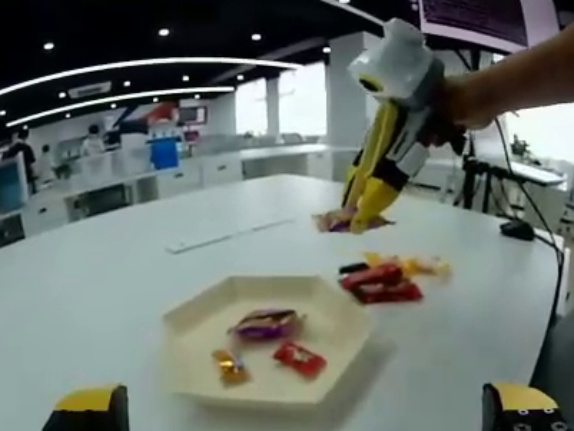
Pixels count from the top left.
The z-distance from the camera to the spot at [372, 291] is 365 mm.
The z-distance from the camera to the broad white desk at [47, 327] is 313 mm.
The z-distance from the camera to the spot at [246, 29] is 4242 mm.
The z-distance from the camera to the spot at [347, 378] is 239 mm.
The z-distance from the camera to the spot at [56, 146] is 5007 mm.
